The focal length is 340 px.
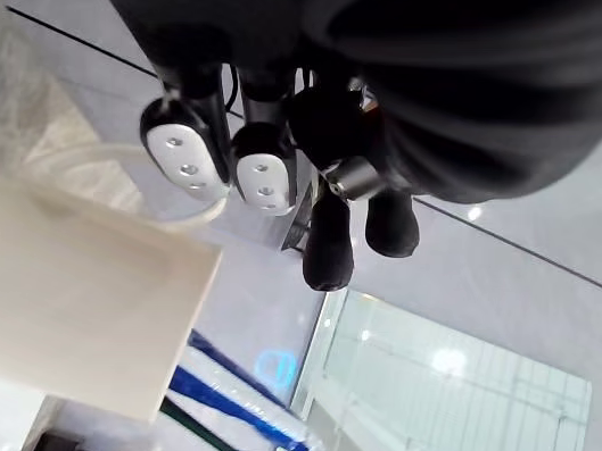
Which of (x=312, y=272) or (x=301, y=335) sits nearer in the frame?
(x=312, y=272)

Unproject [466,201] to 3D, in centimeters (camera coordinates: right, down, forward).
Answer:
(3.6, -0.5, 7.3)

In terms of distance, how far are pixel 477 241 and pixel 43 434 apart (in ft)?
2.196

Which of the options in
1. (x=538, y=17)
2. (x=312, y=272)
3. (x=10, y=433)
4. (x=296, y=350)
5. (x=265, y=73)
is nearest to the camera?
(x=538, y=17)

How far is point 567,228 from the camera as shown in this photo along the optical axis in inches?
25.70

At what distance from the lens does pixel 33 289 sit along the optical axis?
4.09 inches

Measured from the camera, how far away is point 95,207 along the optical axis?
111 mm

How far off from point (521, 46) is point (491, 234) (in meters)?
0.658

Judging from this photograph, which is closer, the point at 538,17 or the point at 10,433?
the point at 538,17

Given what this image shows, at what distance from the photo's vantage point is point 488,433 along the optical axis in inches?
22.63

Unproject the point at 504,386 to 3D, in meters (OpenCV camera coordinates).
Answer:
(0.365, 0.289, 0.593)

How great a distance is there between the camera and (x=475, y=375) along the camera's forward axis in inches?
22.90

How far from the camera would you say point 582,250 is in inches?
25.84

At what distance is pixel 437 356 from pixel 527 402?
0.682ft

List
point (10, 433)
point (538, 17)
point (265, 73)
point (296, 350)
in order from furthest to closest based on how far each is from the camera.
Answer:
point (296, 350) > point (10, 433) > point (265, 73) > point (538, 17)

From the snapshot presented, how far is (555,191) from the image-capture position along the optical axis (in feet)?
2.152

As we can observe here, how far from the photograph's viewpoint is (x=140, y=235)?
113 mm

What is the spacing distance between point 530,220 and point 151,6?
740mm

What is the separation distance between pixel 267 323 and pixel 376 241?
40.7 cm

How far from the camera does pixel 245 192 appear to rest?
108mm

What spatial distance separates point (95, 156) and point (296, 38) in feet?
1.013

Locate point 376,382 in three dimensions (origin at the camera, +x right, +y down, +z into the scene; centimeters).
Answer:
(12.0, 24.6, 53.4)

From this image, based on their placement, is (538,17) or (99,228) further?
(99,228)
